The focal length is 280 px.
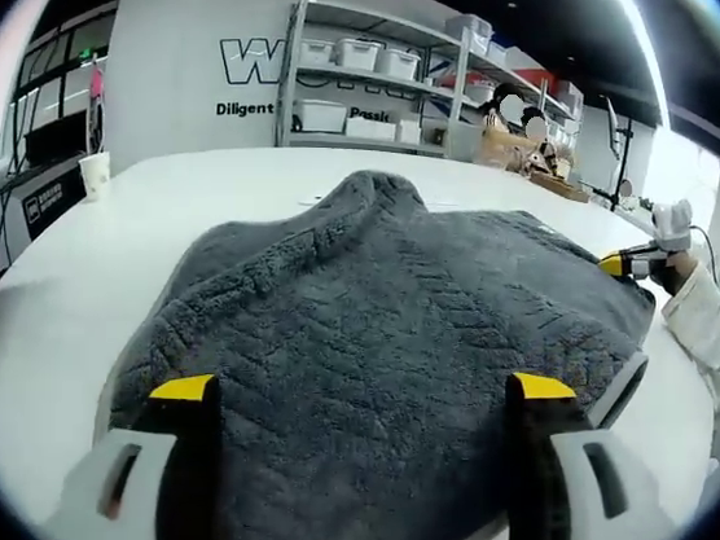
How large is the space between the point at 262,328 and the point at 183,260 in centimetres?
11.0

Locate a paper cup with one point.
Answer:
[95, 179]

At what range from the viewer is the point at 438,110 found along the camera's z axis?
2.73 m

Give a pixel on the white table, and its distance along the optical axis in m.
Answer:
[135,233], 0.236 m

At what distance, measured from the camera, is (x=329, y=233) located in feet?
0.74

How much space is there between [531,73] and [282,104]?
402.9 centimetres

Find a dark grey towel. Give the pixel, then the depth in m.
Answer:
[381,324], 0.172 m

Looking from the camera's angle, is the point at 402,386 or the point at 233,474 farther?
the point at 402,386

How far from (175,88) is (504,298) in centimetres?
269.9

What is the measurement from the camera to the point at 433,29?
6.906 ft

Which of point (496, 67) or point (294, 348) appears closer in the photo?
point (294, 348)

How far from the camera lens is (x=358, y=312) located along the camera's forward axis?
0.18 m

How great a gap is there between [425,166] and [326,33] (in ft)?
7.21

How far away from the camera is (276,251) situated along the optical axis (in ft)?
0.64

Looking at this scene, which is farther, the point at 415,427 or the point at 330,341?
the point at 330,341

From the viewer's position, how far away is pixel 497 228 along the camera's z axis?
36.5cm

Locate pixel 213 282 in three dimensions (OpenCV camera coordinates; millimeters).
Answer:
(-93, 9, 156)

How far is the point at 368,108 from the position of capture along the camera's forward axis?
2.46 meters

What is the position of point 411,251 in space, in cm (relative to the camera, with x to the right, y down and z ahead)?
(4.9, -1.7, 25.7)

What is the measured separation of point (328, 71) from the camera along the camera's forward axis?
168.8 cm
